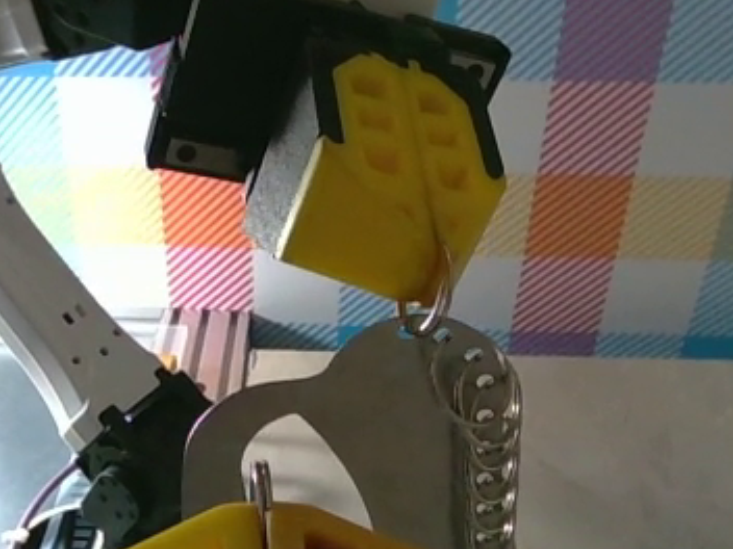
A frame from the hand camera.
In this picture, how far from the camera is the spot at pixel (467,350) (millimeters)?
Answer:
about 192 mm
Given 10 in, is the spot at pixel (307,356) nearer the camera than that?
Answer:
no
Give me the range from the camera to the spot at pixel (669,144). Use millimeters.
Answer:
about 766 mm
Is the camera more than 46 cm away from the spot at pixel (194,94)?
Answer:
no
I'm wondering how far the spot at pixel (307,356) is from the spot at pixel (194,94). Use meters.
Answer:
about 0.575 m
